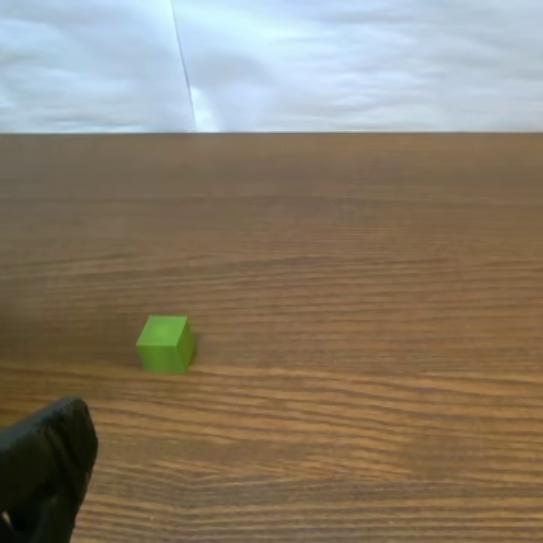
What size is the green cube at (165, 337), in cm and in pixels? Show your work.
Actual size ≈ 3.8 cm
Endpoints: (165, 315), (165, 373)
Size in the image = 373 - 315 = 58 px
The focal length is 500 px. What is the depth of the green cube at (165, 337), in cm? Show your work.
Depth = focal length × actual size / size in the image = 500 × 3.8 / 58 = 32.8 cm
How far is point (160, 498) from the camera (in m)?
0.254
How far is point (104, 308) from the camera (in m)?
0.379
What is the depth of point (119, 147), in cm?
61.4
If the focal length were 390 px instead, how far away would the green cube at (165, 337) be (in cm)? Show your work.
Depth = focal length × actual size / size in the image = 390 × 3.8 / 58 = 25.6 cm
